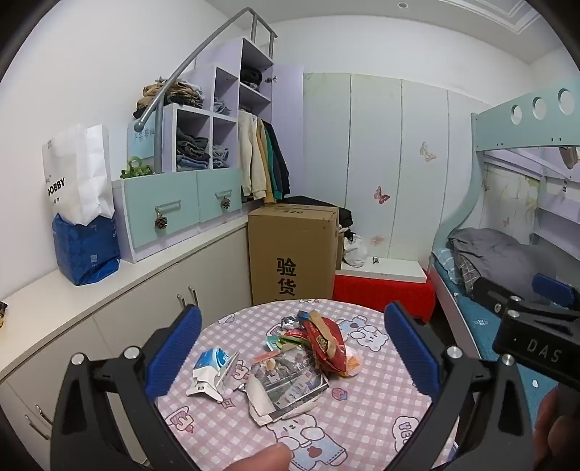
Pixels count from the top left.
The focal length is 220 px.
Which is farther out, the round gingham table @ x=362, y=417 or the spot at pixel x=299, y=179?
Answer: The spot at pixel x=299, y=179.
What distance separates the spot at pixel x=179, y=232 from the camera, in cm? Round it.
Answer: 86 centimeters.
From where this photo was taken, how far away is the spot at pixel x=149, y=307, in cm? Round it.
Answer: 60 centimeters.
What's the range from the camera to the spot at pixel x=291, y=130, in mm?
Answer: 1552 millimeters.
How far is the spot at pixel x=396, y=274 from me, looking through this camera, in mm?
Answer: 1422 millimeters.
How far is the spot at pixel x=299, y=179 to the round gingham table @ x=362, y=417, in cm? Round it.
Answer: 160 centimeters.
